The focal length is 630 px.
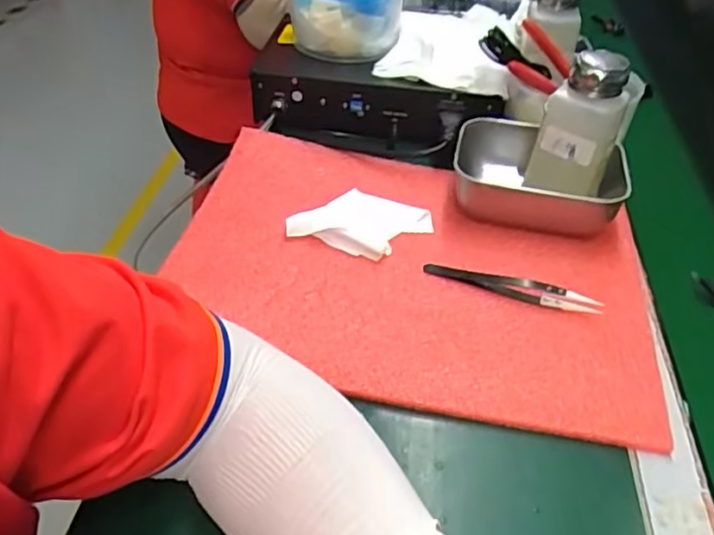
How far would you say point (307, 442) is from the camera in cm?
29.0

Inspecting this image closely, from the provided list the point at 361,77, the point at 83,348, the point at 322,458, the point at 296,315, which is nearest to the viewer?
the point at 83,348

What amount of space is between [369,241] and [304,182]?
0.090m

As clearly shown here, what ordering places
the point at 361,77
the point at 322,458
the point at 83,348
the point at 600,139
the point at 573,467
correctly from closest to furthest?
1. the point at 83,348
2. the point at 322,458
3. the point at 573,467
4. the point at 600,139
5. the point at 361,77

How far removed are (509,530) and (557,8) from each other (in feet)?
1.598

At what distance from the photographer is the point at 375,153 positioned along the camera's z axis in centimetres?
56.7

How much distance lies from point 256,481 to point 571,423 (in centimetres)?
19.5

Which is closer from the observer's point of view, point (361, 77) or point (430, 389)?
point (430, 389)

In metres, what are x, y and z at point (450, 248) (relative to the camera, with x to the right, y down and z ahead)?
(0.073, -0.015, 0.493)

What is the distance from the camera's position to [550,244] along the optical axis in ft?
1.624

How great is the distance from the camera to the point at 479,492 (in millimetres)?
347

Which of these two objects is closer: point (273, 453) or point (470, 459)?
point (273, 453)

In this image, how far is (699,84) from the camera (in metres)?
0.880

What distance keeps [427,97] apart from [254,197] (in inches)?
7.38

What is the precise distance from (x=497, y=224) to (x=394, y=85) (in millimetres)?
165

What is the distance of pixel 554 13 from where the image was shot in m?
0.606

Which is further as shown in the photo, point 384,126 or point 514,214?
point 384,126

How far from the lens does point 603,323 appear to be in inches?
17.05

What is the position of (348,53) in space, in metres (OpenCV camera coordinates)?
(-0.008, -0.202, 0.595)

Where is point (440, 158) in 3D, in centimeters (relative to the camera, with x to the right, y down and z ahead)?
(7.5, -9.7, 56.1)

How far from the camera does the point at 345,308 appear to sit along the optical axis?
1.435 feet

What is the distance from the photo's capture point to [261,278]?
456 millimetres

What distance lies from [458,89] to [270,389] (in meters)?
0.369
